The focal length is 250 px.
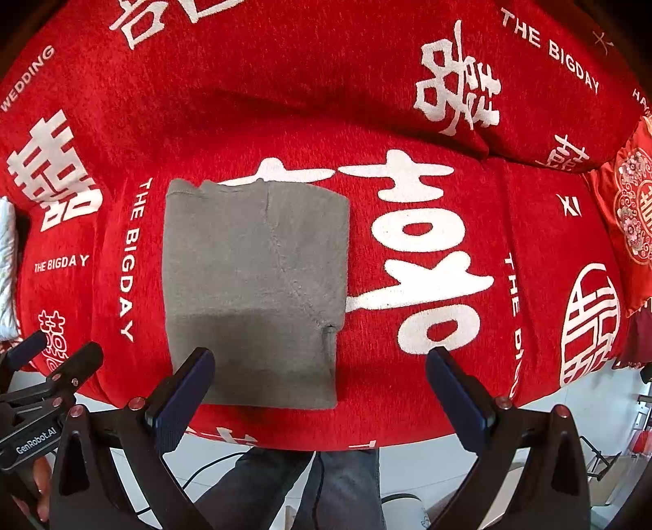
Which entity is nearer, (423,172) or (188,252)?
(188,252)

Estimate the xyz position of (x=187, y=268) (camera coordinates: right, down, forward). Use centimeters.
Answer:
(-15.8, -1.0, 26.5)

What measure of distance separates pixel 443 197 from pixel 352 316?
22.7 cm

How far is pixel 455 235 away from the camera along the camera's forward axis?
320 mm

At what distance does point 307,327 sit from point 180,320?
150mm

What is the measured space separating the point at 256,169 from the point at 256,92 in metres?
0.13

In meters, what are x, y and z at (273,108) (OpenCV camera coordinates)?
(-0.074, -0.261, 0.318)

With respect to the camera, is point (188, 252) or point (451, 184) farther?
point (451, 184)

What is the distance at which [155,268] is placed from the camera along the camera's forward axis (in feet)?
1.08

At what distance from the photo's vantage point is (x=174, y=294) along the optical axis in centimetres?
26.0

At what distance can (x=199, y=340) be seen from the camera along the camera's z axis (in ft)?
0.84

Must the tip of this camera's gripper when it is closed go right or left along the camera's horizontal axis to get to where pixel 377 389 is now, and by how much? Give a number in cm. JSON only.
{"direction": "right", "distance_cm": 7.0}

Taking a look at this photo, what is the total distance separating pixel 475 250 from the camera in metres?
0.32

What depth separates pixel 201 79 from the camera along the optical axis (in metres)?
0.24

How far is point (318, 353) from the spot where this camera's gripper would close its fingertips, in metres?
0.14

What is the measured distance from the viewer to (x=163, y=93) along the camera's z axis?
0.24 meters

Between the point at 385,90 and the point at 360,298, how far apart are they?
29.7 centimetres

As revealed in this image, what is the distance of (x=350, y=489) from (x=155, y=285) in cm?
44.3

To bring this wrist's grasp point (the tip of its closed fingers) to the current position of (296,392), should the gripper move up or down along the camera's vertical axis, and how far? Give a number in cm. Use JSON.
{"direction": "down", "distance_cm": 9.1}

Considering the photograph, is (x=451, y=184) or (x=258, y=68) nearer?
(x=258, y=68)

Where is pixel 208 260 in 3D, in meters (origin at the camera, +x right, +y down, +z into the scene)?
(-0.131, -0.020, 0.270)

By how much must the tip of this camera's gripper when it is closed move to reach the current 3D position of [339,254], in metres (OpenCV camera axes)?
(0.019, -0.062, 0.149)

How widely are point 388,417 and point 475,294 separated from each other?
8.13 inches

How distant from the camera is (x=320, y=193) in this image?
0.30 metres

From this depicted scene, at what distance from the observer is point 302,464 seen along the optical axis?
1.446 ft
